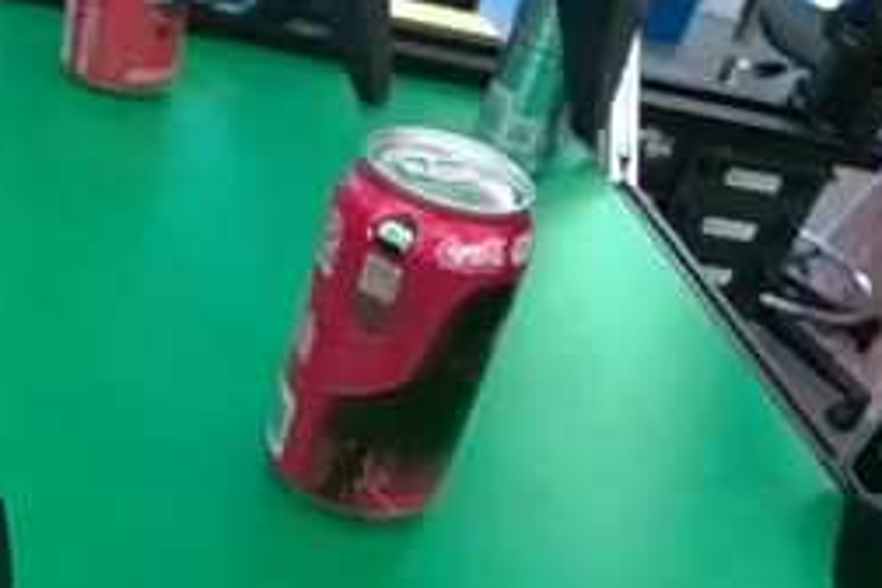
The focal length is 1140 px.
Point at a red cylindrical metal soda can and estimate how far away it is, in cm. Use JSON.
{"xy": [425, 246], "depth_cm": 33.6}
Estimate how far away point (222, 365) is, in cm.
45.0
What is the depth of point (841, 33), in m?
0.83
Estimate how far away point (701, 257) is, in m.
0.90
